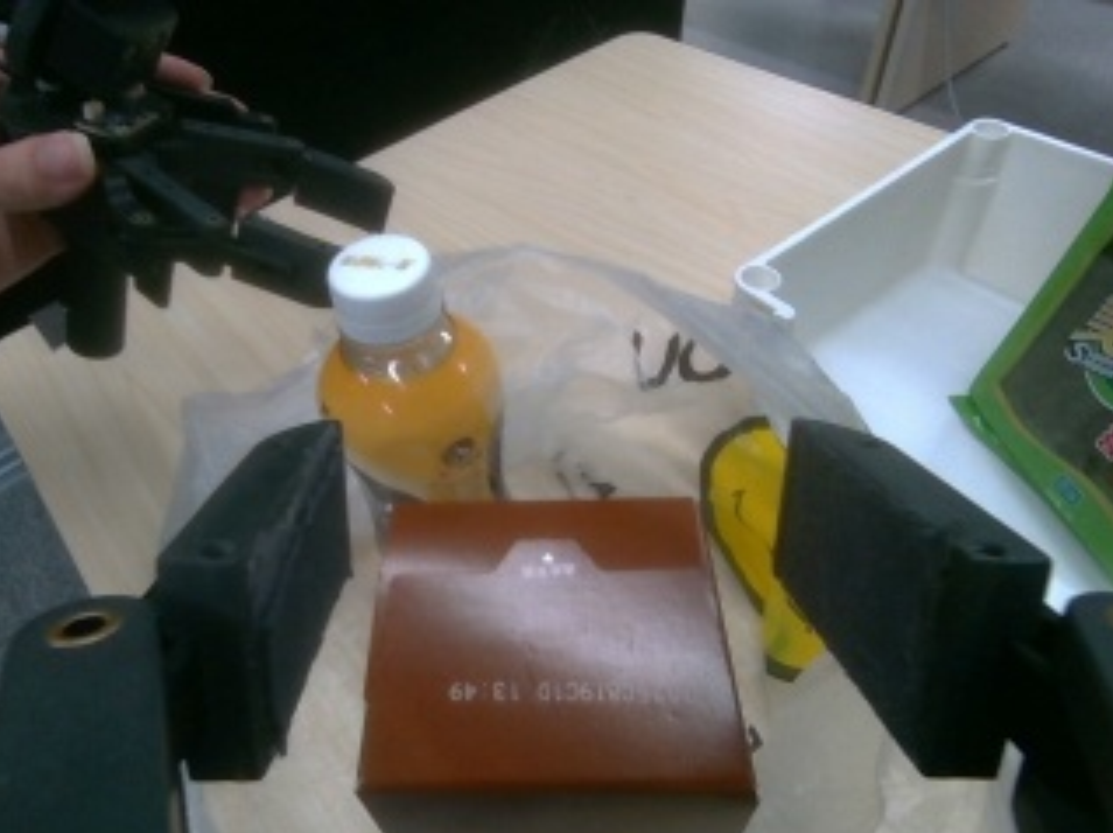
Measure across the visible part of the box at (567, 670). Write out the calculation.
Real size ~ 4.9 cm
Endpoints: (369, 670), (729, 670)
Size in pixels = 729 - 369 = 360 px
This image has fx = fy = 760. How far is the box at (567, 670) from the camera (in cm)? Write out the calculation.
Depth = focal length * real size / size in pixels = 760 * 4.9 / 360 = 10.3 cm
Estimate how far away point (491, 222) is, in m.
0.506
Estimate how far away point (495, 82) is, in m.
1.529
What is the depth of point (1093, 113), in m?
1.654
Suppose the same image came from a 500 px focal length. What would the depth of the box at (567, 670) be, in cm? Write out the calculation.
Depth = focal length * real size / size in pixels = 500 * 4.9 / 360 = 6.8 cm
